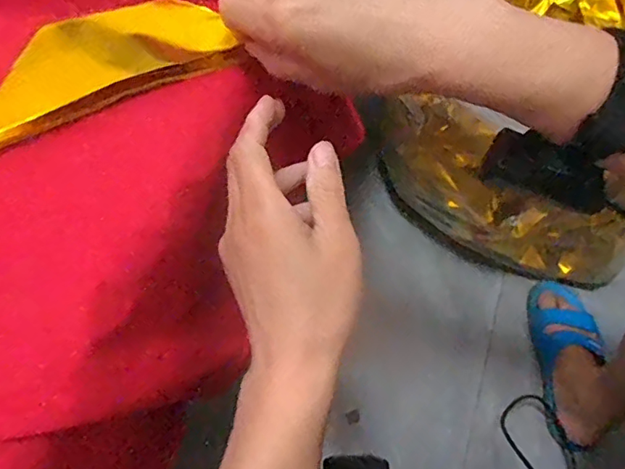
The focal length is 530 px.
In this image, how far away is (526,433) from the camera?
746mm

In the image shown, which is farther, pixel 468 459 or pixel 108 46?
pixel 468 459

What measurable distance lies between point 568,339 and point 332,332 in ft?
2.078

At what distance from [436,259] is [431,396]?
0.211 metres

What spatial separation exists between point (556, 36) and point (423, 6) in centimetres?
7.0

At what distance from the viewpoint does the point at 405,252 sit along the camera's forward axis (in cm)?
85.4

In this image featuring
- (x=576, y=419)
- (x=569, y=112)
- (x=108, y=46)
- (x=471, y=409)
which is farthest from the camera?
(x=471, y=409)

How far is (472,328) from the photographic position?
82.9 cm

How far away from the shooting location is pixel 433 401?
0.786 m

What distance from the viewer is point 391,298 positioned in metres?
0.831

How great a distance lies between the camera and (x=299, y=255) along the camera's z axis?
0.846ft

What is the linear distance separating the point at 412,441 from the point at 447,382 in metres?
0.099

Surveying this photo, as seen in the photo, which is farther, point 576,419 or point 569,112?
point 576,419

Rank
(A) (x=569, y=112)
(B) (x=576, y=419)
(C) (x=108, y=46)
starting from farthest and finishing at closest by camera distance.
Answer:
1. (B) (x=576, y=419)
2. (C) (x=108, y=46)
3. (A) (x=569, y=112)

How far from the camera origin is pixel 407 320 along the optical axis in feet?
2.696

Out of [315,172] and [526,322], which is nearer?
[315,172]

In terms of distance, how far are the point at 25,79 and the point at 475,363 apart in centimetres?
71.9

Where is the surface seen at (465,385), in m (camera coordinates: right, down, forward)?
(0.228, 0.224, 0.793)

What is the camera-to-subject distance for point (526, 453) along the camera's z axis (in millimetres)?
730

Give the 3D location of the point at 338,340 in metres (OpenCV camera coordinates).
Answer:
(0.013, 0.051, 0.260)

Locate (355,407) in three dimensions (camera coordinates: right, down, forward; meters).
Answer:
(0.063, 0.247, 0.773)

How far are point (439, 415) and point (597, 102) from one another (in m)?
0.621

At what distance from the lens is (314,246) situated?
0.261 meters
